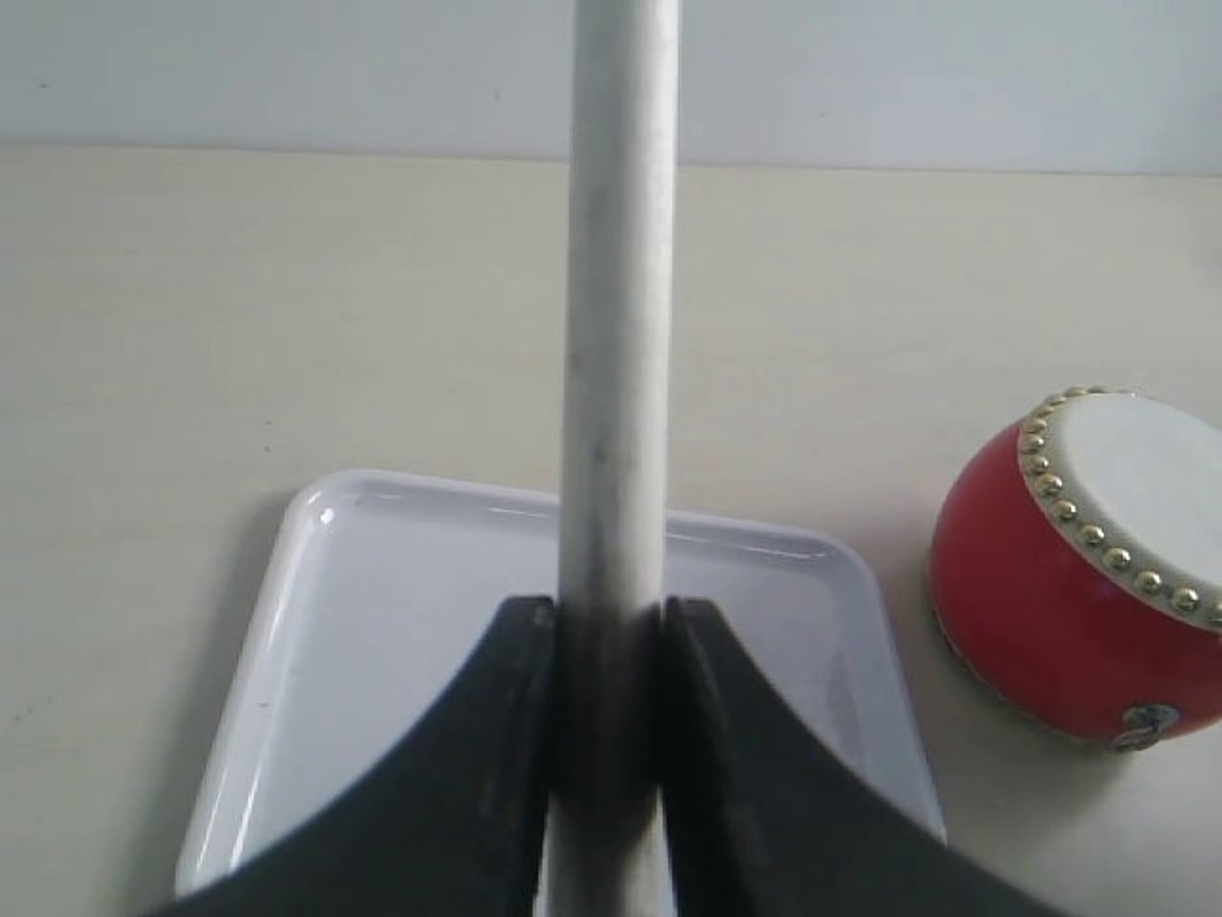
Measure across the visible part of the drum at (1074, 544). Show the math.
True size ≈ 13.9 cm
Endpoints: (1074, 388), (1074, 734)
Apparent size = 734 − 388 = 346 px
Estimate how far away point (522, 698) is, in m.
0.09
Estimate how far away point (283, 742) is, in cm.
32.3
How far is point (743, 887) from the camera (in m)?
0.06
